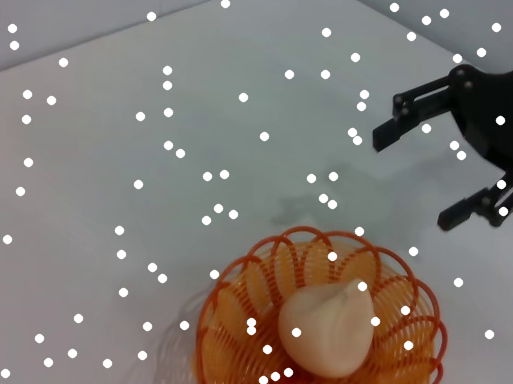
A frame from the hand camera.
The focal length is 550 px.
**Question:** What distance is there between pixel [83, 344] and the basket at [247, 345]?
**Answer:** About 10.8 centimetres

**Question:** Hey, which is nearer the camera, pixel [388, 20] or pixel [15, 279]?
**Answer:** Pixel [15, 279]

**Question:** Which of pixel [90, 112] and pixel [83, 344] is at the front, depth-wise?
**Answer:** Pixel [83, 344]

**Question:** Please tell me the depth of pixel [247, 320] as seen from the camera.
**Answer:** About 39.5 centimetres

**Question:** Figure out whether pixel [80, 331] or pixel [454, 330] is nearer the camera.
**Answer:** Pixel [80, 331]

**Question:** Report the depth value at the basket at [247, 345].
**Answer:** About 38.1 centimetres

